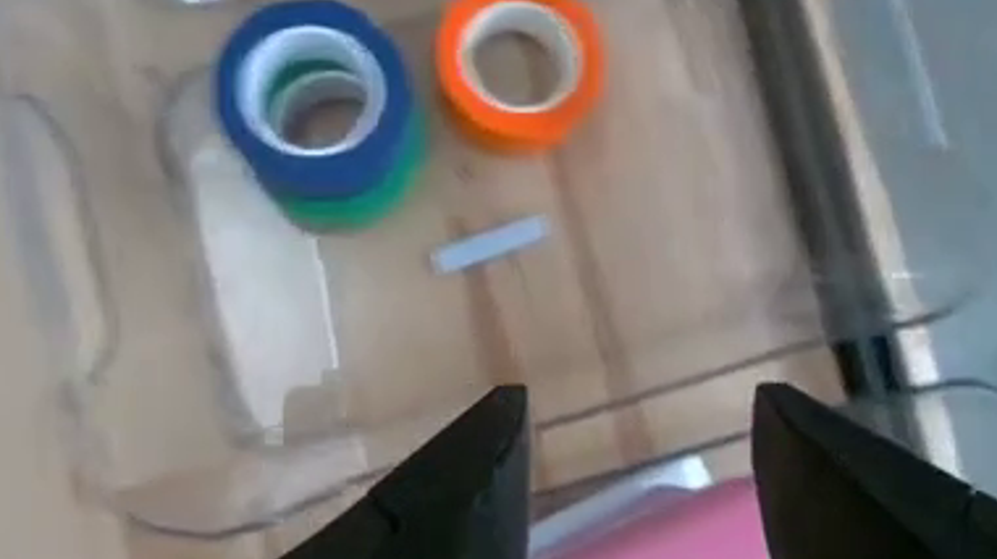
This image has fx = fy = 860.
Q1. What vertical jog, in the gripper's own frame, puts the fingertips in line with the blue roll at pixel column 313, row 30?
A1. up: 3.3 cm

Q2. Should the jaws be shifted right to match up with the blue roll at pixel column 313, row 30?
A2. no

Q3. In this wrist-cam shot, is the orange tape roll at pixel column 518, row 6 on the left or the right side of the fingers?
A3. left

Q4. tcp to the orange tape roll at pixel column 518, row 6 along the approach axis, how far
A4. approximately 23.1 cm

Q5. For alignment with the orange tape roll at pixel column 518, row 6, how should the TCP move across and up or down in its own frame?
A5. left: 3.0 cm and up: 3.7 cm

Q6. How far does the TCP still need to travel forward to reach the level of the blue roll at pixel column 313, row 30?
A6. approximately 18.6 cm

